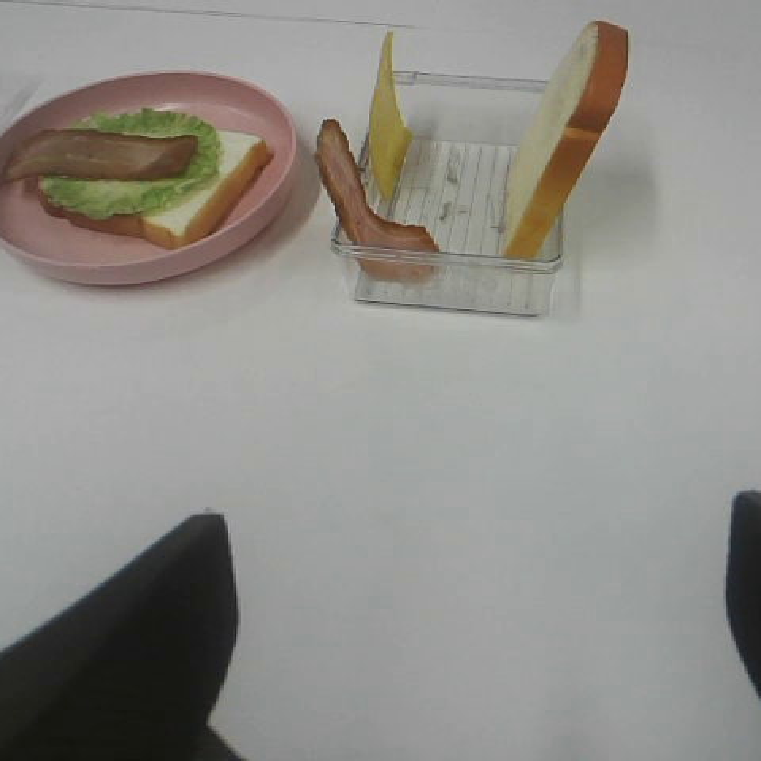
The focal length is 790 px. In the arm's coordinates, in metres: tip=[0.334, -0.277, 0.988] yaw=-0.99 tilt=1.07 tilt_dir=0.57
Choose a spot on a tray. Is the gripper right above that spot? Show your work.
Tray: pixel (455, 278)
Going straight down, the gripper lands: below the image
Offset right in the image ≈ 0.001 m
Offset up in the image ≈ 0.272 m
Image right, in the arm's axes = (cos(yaw), sin(yaw)) = (cos(-0.99), sin(-0.99)) = (0.549, -0.836)
Image up, in the arm's axes = (-sin(yaw), cos(yaw)) = (0.836, 0.549)
Move = offset right * image right + offset up * image up = 0.001 * (0.549, -0.836) + 0.272 * (0.836, 0.549) = (0.228, 0.148) m
Goal = tip + move = (0.334, -0.277) + (0.228, 0.148) = (0.562, -0.129) m
Length of the move = sqrt(0.228^2 + 0.148^2) = 0.272 m
Lined up (within 0.02 m)? 0.272 >= 0.02, so no
